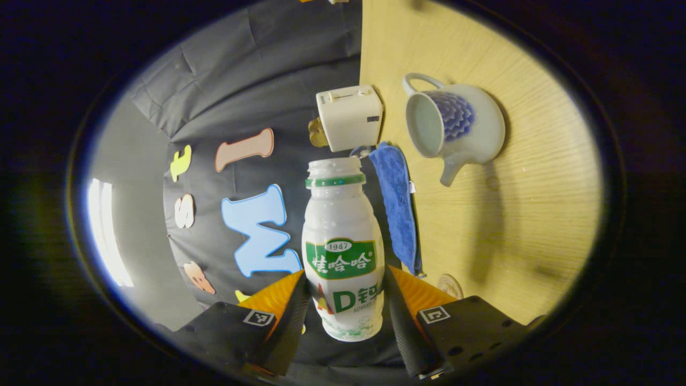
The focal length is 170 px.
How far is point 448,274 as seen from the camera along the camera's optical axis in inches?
9.84

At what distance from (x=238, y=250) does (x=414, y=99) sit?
2.571 feet

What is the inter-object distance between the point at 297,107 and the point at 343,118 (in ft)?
1.261

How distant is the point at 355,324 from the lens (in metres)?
0.106

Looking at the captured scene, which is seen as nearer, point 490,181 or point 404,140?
point 490,181

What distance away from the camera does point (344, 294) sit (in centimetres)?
10.0

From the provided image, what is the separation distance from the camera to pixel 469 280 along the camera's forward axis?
0.178 metres

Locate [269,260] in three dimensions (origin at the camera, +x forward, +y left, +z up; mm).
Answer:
(580, 286, -286)

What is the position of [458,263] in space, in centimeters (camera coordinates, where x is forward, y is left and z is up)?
(21.6, -19.0, -12.7)

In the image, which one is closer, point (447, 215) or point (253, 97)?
point (447, 215)

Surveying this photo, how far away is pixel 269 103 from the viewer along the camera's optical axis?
2.090 feet

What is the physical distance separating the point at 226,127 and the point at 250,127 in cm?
18.3

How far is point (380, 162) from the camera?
45.2 centimetres

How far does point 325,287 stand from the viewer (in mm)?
100

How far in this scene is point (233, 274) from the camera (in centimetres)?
59.1

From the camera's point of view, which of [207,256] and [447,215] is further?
[207,256]

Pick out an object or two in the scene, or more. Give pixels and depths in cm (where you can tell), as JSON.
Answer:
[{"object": "white water bottle", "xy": [343, 225]}, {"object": "round coaster", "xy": [450, 285], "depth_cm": 23.6}, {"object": "white teapot", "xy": [455, 126], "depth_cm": 9.1}]

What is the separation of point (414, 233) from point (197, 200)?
0.964 meters
